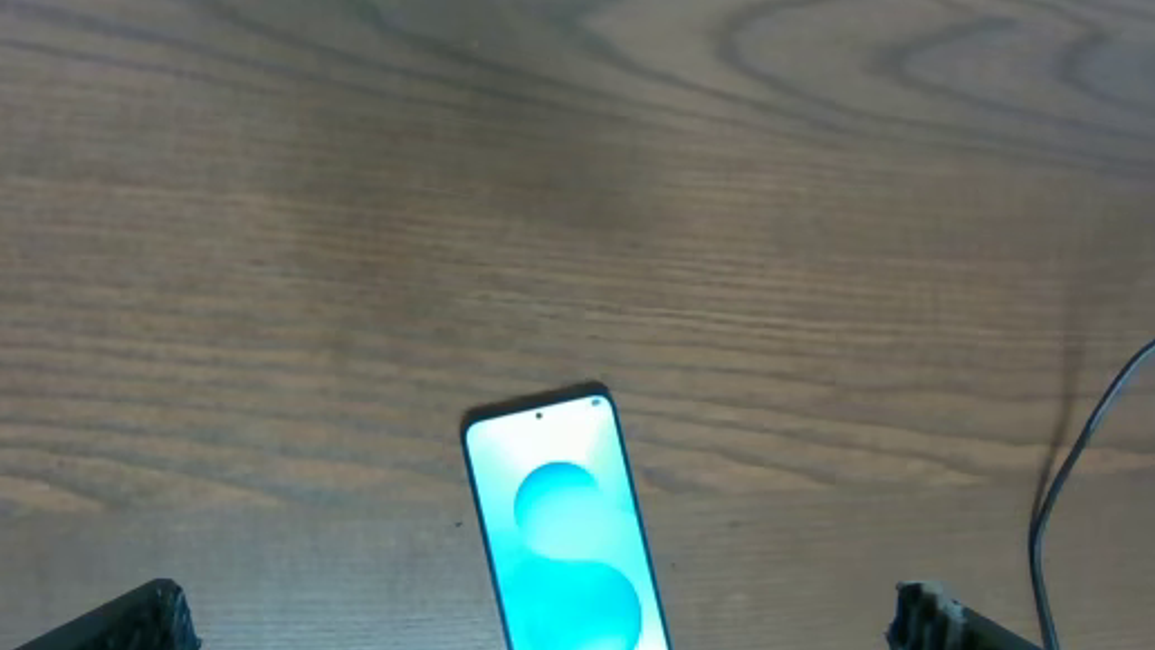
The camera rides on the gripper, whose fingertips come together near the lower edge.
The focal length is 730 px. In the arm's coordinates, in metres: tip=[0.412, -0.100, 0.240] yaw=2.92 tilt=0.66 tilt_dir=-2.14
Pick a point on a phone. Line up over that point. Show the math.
Phone: pixel (546, 456)
Spot straight below the gripper: (415, 532)
Error right in the image ≈ 0.058 m
Error up in the image ≈ 0.036 m
Image right, in the arm's axes = (cos(yaw), sin(yaw)) = (cos(2.92), sin(2.92)) = (-0.976, 0.220)
Image up, in the arm's axes = (-sin(yaw), cos(yaw)) = (-0.220, -0.976)
Move = error right · image right + error up · image up = 0.058 · (-0.976, 0.220) + 0.036 · (-0.220, -0.976) = (-0.065, -0.022) m
New position = tip + move = (0.412, -0.100) + (-0.065, -0.022) = (0.347, -0.122) m
Length of the move = √((-0.065)² + (-0.022)²) = 0.069 m
Lined up to begin with (within 0.02 m)? 0.069 ≥ 0.02, so no
